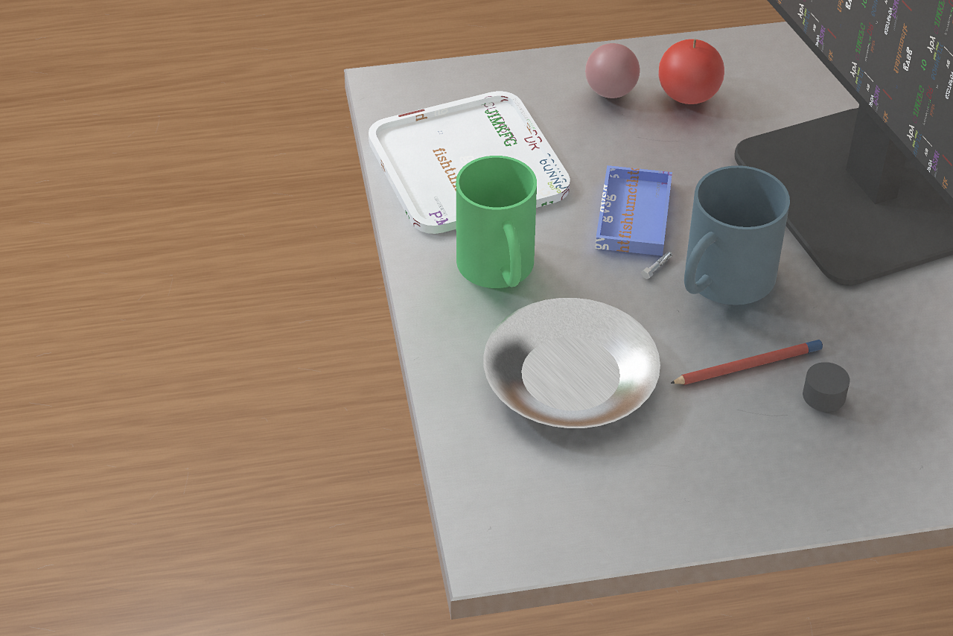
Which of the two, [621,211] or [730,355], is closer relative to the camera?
[730,355]

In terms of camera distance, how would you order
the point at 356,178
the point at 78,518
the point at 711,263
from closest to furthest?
the point at 711,263, the point at 78,518, the point at 356,178

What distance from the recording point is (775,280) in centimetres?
164.0

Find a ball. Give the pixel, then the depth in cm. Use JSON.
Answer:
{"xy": [612, 70], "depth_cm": 179.4}

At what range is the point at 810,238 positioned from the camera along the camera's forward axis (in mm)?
1674

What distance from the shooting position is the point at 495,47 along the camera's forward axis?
3.095 metres

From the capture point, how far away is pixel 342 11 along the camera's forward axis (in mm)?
3167

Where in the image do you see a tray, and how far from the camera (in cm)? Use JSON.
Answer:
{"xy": [454, 141], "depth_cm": 178.3}

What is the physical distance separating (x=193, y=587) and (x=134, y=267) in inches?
24.38

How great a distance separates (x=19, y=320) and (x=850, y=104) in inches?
53.60

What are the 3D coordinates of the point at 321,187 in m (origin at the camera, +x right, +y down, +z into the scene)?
(-0.252, -0.212, 2.838)

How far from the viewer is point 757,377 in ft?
5.129

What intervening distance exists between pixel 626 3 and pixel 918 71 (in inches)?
66.07

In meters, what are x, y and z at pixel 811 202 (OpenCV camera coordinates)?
(0.328, -0.113, 1.710)

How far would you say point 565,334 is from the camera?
5.224 feet

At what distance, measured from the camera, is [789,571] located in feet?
7.591

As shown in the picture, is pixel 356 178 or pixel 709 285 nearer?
pixel 709 285

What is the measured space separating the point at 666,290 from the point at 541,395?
18.2 cm

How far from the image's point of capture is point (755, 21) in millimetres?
3148
